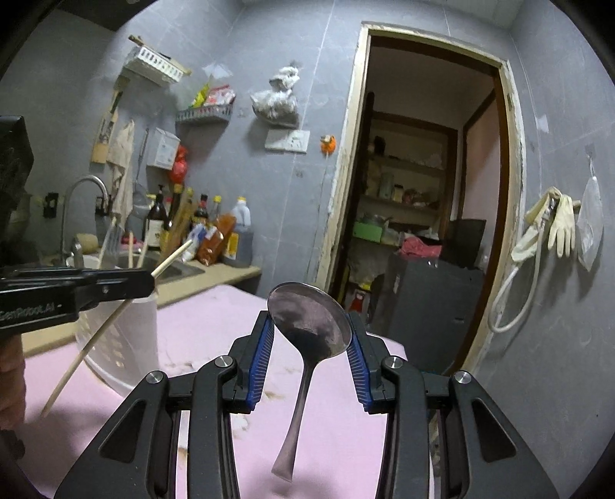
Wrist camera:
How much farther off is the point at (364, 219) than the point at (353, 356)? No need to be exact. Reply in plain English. The depth gap between the point at (353, 356) and the farther point at (364, 219) is 187 cm.
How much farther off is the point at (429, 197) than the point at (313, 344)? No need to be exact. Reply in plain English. The depth gap between the point at (313, 344) and the farther point at (429, 197) is 175 cm.
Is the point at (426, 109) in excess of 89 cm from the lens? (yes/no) Yes
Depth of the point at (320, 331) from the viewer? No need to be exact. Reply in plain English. The point at (320, 331) is at a depth of 10 cm.
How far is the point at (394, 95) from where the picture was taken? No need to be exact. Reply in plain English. Seen from the camera, the point at (394, 95) lies at a depth of 169 cm.
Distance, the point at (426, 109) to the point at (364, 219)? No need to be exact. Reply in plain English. The vector from the point at (426, 109) to the point at (364, 219) has a length of 122 cm.
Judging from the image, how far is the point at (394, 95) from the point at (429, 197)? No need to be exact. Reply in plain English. The straight-line distance between the point at (394, 95) and the point at (429, 197) is 101 cm.
